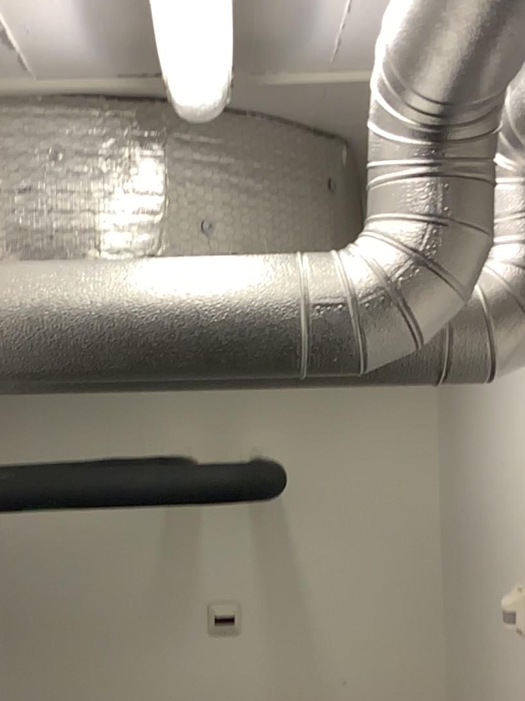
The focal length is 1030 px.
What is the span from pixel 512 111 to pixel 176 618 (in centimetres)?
187

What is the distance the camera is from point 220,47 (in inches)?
67.7

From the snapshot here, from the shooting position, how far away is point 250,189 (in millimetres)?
2151

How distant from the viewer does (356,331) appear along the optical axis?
1.17m

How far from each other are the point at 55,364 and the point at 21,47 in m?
0.74

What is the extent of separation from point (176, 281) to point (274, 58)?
756 mm

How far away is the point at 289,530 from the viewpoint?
2.76 metres

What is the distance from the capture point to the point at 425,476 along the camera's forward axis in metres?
2.81

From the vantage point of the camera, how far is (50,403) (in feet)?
8.95

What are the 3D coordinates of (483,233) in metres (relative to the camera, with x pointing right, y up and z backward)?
(0.25, 0.13, -1.19)

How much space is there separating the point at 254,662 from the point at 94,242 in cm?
131

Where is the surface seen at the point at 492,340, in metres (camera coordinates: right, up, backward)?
(0.30, 0.01, -1.35)

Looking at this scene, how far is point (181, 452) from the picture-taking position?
2768mm

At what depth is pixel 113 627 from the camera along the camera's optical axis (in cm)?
271

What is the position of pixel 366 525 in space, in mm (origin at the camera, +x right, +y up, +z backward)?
(282, -474, -2780)

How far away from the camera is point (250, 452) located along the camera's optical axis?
2.78m

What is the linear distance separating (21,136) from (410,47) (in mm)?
1147
